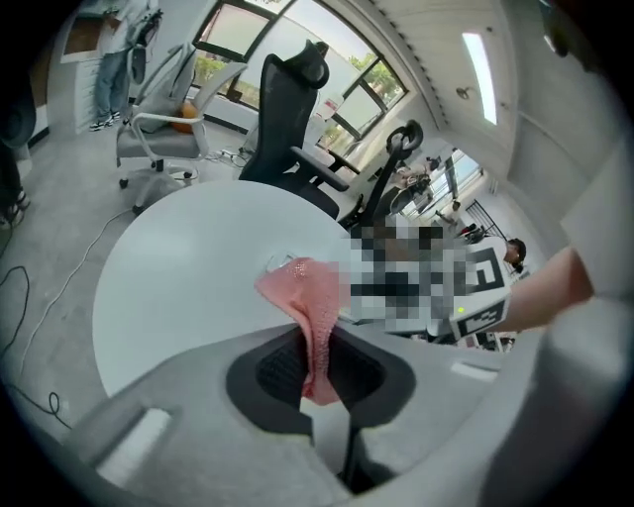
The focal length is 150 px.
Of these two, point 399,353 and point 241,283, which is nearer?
point 399,353

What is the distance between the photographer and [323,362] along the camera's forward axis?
8.8 centimetres

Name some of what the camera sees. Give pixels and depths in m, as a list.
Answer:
- pink cloth (312, 296): 0.093 m

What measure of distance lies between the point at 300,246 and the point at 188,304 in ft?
0.589

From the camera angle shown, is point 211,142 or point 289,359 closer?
point 289,359

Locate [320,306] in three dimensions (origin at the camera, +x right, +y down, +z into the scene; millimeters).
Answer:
(3, 35, 89)

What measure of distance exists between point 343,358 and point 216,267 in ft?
0.501

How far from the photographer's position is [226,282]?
14.7 cm

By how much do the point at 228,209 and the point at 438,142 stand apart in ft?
15.099

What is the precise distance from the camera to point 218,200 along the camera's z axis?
19.6 centimetres

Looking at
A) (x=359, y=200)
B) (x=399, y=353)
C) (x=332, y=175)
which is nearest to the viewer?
(x=399, y=353)

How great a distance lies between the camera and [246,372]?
0.151ft

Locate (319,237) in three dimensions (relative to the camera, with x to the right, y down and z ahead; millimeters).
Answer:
(7, -26, 305)

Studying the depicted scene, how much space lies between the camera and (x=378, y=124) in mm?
2393

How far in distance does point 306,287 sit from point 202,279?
11.7 centimetres

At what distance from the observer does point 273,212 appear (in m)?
0.259

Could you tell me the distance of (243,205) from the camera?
0.221m

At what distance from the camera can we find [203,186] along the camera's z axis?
0.188 meters
